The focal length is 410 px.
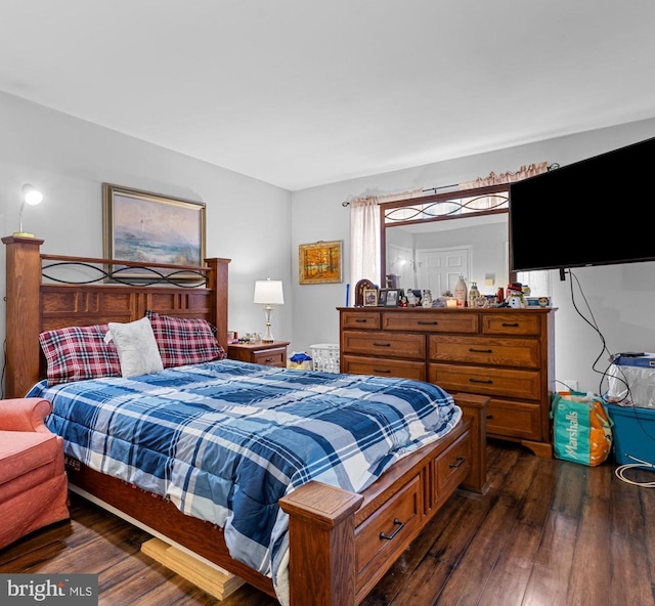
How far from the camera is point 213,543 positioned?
155cm

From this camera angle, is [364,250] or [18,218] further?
[364,250]

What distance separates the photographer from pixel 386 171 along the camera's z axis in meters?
4.51

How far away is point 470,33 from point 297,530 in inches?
98.2

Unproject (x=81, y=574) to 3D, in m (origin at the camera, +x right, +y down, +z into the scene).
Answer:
(-0.97, 1.07, 1.63)

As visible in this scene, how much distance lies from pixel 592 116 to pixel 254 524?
3665 millimetres

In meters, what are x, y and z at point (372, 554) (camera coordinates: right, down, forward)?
(0.16, 0.89, 1.46)

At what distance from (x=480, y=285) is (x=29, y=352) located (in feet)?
11.9

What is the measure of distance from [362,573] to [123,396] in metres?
1.46

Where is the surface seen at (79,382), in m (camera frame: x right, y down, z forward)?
(-1.52, 0.49, 2.53)

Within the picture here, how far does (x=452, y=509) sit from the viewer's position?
87.4 inches

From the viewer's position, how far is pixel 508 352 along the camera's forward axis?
3158 millimetres

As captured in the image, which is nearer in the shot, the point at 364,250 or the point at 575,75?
the point at 575,75

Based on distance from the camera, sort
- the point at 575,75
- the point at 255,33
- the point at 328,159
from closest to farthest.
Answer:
the point at 255,33, the point at 575,75, the point at 328,159

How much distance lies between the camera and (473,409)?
236 centimetres

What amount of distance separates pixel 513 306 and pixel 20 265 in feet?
11.4

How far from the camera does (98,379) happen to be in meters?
2.62

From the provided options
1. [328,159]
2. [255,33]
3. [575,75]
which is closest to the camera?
[255,33]

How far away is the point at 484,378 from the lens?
3.26 meters

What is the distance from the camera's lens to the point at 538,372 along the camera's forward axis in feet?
9.97

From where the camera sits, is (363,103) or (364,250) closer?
(363,103)

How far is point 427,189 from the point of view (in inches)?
167

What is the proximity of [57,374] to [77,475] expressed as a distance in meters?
0.66
